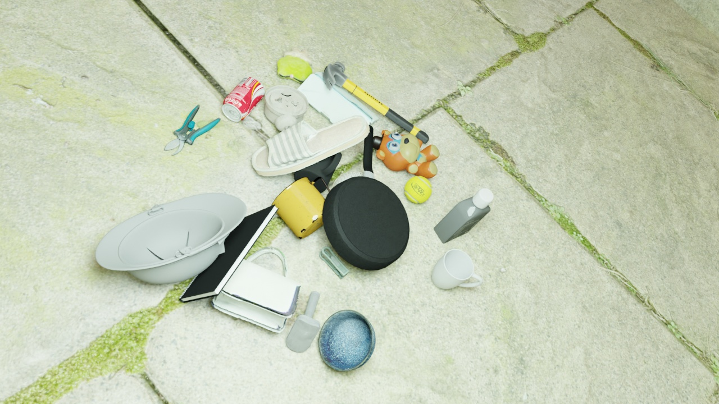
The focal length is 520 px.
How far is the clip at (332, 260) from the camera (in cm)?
109.1
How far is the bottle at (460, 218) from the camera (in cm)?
117.4
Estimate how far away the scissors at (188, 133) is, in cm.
115.2
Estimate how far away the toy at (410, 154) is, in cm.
126.8
